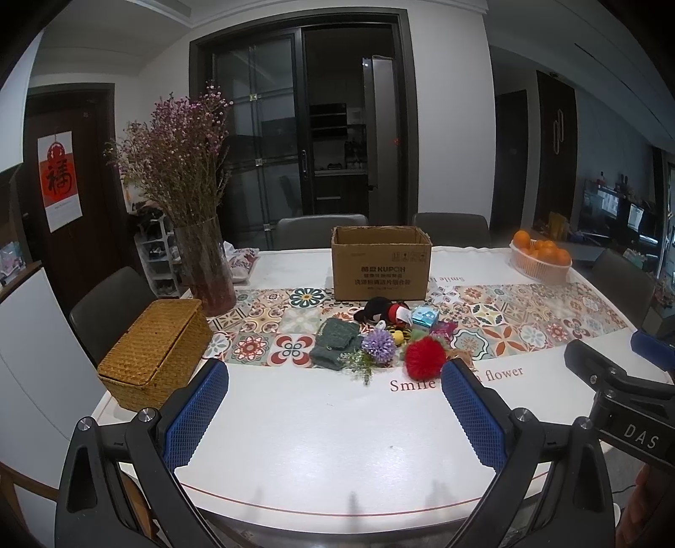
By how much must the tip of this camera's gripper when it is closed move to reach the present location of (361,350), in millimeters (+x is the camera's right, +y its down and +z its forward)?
(52, 86, 348)

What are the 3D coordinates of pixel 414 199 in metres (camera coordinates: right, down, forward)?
(0.535, -0.585, 1.617)

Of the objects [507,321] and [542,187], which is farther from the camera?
[542,187]

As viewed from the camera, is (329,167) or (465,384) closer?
(465,384)

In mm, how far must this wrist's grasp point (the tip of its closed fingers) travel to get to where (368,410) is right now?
297

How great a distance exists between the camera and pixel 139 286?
760 mm

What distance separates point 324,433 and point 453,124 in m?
1.80

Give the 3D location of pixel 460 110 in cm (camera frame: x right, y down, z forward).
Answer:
(82.6, -115.9, 126.7)

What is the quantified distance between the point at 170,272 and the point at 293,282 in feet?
5.08

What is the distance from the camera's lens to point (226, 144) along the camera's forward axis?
5.170 ft

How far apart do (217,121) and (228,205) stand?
1519 millimetres

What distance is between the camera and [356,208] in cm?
354.5

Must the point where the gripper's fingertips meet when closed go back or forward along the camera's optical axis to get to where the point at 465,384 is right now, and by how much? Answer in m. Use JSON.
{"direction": "back", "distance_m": 0.042}

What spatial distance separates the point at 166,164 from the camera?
15.83 inches

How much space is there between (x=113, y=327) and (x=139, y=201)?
144.9 centimetres

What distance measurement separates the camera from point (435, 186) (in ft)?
5.11

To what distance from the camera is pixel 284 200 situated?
179.5 centimetres

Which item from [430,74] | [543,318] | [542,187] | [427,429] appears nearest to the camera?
[427,429]

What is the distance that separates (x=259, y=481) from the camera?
270 mm

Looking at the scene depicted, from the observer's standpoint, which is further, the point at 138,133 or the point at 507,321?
the point at 507,321

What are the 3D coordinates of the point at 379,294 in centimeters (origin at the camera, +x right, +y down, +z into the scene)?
(11.0, 1.8, 62.6)

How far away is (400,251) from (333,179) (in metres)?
3.15

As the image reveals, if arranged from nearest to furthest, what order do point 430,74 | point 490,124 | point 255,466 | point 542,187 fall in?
1. point 255,466
2. point 430,74
3. point 490,124
4. point 542,187

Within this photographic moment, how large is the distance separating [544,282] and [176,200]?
1063mm

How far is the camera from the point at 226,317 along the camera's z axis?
613 mm

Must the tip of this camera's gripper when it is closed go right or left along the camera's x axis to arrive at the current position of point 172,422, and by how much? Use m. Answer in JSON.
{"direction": "left", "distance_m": 0.054}

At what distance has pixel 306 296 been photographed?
26.84 inches
